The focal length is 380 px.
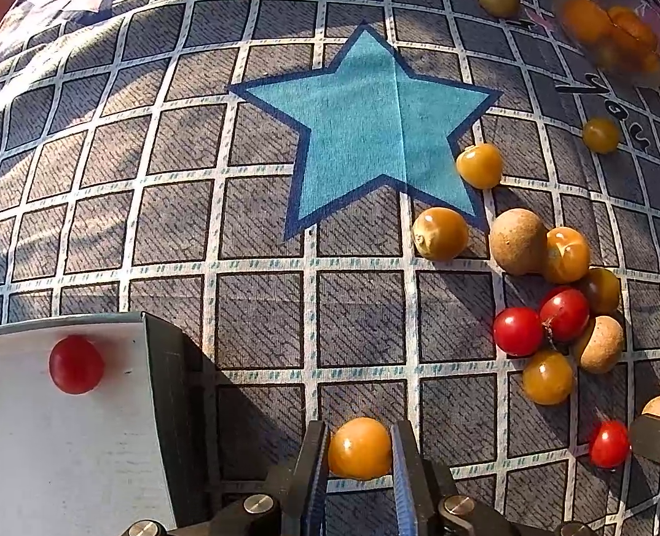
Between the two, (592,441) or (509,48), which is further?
(509,48)

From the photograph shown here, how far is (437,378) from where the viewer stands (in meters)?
0.14

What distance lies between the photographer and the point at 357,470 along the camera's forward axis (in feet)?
0.33

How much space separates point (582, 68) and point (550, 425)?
236 millimetres

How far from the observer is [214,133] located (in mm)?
165

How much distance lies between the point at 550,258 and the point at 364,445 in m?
0.11

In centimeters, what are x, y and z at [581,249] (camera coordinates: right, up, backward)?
(10.4, 1.2, -13.4)

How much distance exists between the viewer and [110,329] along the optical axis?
134mm

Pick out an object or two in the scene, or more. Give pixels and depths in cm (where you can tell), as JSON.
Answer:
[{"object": "round orange fruit", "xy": [361, 448], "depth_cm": 10.2}, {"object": "blue star", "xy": [375, 118], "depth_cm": 16.9}, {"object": "white tray", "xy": [18, 468]}]

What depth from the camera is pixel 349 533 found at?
0.12 metres

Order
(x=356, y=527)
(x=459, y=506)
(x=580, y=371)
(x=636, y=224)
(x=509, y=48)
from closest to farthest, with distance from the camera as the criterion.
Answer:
(x=459, y=506), (x=356, y=527), (x=580, y=371), (x=636, y=224), (x=509, y=48)

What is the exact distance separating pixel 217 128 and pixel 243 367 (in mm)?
110

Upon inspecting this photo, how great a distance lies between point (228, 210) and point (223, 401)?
0.08 metres

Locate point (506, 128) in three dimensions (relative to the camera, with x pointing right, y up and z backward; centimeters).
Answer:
(8.9, 7.7, -17.4)

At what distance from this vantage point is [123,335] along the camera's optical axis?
136 mm

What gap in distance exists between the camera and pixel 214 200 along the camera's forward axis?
156 millimetres

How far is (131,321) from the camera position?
11.0 cm

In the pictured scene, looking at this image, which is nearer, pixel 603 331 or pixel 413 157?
pixel 603 331
